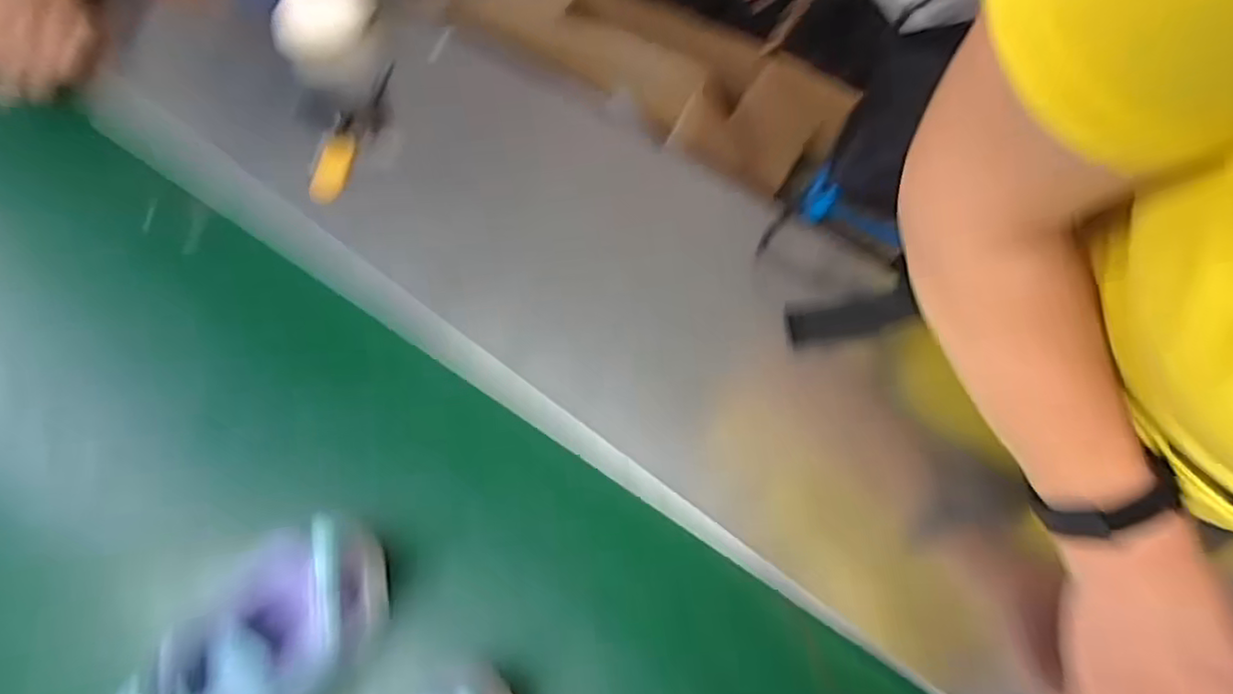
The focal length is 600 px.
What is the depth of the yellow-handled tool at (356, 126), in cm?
50.2
